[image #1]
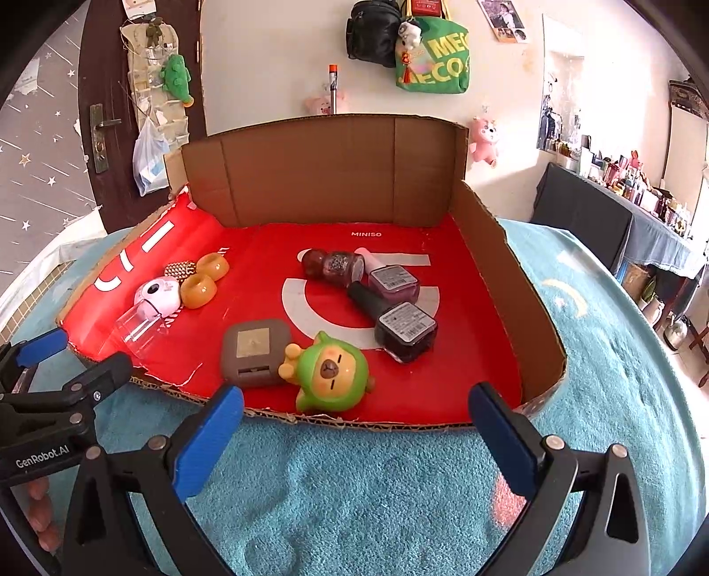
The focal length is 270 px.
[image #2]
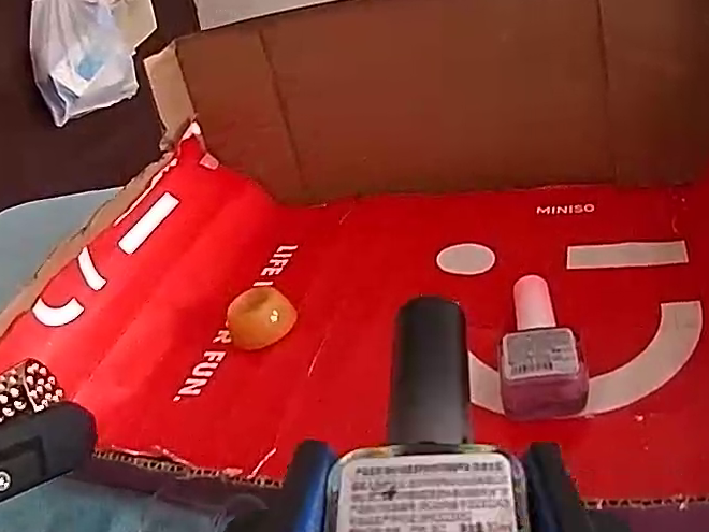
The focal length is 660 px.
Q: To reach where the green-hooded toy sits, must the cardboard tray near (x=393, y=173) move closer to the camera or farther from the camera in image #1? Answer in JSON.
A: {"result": "closer"}
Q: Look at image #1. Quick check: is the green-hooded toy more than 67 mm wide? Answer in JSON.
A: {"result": false}
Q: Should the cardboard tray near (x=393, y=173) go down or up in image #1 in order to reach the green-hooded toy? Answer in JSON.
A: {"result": "down"}
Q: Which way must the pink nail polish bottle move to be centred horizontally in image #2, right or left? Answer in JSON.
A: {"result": "left"}
